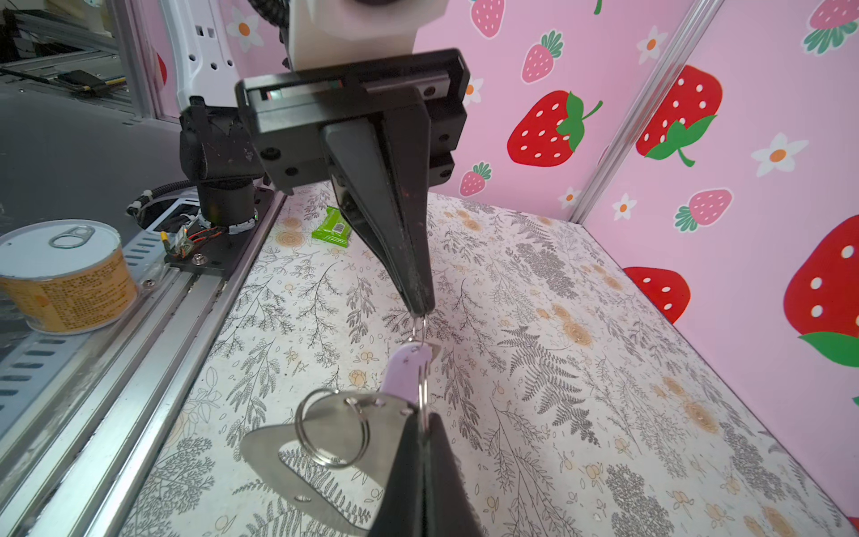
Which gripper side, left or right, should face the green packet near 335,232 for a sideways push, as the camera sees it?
left
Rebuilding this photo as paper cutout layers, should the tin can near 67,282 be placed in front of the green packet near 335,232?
yes
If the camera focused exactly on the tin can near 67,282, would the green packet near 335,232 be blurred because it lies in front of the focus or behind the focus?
behind the focus
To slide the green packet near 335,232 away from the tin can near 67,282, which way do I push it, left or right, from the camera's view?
right
